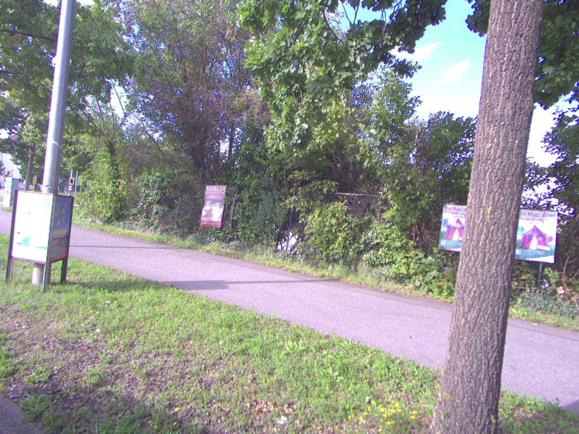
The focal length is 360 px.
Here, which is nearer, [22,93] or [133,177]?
[22,93]

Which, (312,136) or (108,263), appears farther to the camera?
(108,263)

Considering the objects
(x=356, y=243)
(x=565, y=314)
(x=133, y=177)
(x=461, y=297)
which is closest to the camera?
(x=565, y=314)

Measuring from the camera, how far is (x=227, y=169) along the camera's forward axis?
11483 mm

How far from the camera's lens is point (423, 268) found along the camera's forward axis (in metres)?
6.89

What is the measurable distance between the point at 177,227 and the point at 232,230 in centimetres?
218

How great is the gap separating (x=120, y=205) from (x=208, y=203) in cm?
416

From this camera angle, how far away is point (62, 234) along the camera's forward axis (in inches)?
201

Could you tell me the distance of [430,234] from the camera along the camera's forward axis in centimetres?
786

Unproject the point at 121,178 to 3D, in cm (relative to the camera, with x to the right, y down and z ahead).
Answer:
(-627, -138, 1362)

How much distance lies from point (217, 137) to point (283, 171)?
314cm

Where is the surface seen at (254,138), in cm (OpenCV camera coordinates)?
(-97, -212, 1015)

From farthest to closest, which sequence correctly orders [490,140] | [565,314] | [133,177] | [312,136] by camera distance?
[133,177] > [565,314] > [312,136] > [490,140]

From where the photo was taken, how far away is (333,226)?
8016mm

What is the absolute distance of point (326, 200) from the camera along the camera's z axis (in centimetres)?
966

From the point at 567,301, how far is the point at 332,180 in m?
5.52

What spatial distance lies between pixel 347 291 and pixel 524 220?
493cm

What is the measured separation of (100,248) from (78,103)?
3.29 metres

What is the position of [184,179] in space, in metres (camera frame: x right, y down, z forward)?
(-3.38, -1.15, 11.61)

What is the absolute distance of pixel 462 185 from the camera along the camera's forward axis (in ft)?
22.2

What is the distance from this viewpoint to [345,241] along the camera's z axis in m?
7.87

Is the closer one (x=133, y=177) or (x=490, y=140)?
(x=490, y=140)

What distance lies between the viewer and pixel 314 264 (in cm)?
831
